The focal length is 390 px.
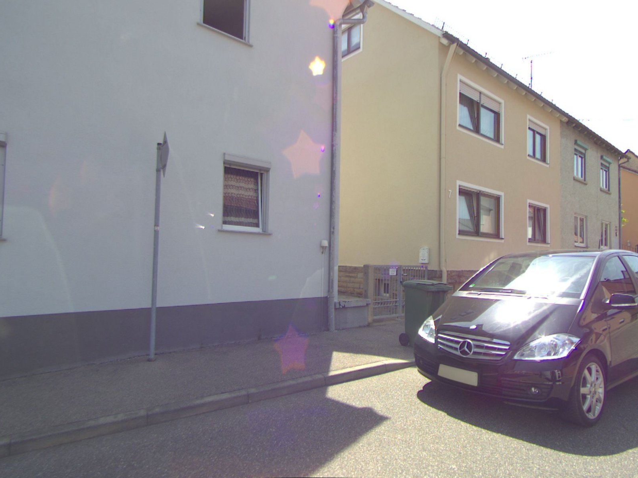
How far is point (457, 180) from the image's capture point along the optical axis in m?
10.8

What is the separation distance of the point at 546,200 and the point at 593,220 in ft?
18.5

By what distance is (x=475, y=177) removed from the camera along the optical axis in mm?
11319

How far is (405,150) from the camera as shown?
10.7 m

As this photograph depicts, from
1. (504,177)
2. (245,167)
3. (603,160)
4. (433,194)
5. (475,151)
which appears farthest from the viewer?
(603,160)

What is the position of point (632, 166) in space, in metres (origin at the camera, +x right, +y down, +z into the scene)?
(25.88, -5.78, 32.80)

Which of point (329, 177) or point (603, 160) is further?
point (603, 160)

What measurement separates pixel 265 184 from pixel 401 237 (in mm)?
5151

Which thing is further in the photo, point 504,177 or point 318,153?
point 504,177

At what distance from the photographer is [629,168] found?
2671cm

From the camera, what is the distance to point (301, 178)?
7.21 meters

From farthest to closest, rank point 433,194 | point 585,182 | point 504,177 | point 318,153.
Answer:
point 585,182, point 504,177, point 433,194, point 318,153

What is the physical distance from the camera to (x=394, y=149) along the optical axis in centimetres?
1106

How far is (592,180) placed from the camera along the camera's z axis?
60.1 feet

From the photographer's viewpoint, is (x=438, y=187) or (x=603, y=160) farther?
(x=603, y=160)

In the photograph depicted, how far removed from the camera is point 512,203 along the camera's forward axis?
12.9 m

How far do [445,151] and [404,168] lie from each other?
110 centimetres

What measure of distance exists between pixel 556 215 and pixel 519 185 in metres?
3.43

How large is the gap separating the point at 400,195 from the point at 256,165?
5.20 m

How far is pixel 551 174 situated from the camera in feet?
49.4

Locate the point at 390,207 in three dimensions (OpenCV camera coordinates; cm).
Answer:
(200, -85, 1107)

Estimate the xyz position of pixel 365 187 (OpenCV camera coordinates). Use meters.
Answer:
(1.39, -1.50, 11.79)

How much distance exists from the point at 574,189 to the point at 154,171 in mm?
17321
